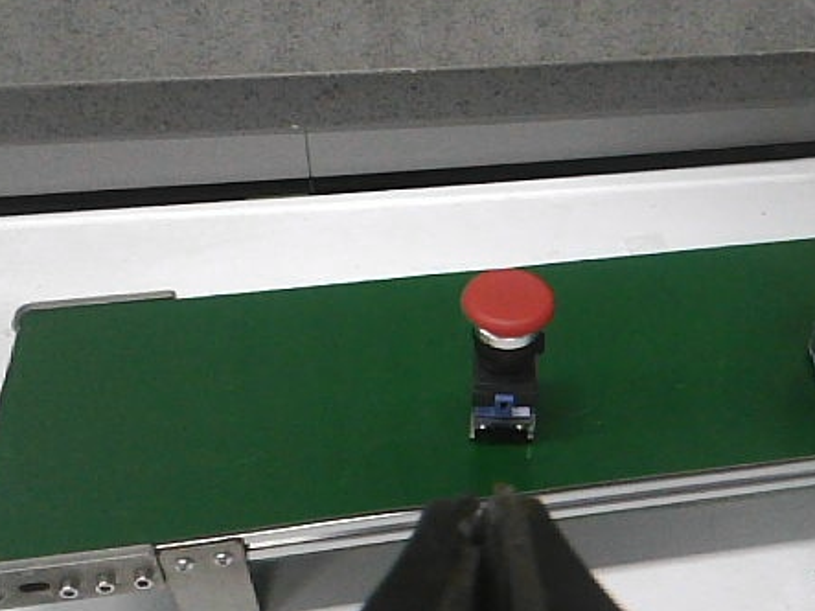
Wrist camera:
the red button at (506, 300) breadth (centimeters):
3.8
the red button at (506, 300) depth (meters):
0.374
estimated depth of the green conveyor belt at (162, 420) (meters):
0.415
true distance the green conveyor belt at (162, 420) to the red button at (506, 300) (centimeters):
17.0
